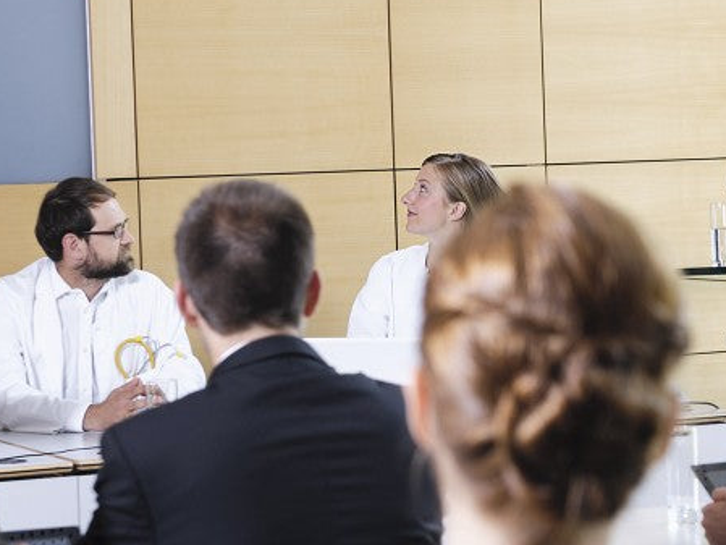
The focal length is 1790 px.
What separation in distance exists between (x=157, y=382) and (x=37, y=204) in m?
1.76

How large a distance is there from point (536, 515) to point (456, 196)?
4.27m

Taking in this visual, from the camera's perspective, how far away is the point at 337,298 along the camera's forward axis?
6548 millimetres

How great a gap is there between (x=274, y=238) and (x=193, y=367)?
8.58ft

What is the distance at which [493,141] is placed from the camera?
6.63 m

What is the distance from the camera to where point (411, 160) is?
6.60m

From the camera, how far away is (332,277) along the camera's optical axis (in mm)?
6492

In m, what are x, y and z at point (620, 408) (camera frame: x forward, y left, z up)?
(1.03, -0.15, -0.08)

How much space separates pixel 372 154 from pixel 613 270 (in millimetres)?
5557

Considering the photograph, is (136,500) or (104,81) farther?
(104,81)

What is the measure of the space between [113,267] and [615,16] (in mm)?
2428

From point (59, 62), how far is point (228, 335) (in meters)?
4.11

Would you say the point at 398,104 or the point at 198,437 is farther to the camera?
the point at 398,104

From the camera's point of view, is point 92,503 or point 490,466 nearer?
point 490,466

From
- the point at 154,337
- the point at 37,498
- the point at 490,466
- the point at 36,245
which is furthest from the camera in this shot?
the point at 36,245

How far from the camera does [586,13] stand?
264 inches

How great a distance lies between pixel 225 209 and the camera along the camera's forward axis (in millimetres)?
2491

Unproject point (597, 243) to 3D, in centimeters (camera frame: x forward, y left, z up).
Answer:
(102, -13, 2)

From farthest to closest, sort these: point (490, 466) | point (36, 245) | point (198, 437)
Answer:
point (36, 245) > point (198, 437) > point (490, 466)

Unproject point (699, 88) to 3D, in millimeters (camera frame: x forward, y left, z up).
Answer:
(6790, -1289, 710)

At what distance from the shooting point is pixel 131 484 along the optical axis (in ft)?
7.92

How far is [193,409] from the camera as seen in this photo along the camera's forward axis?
2404 millimetres

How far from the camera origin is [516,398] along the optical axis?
102cm
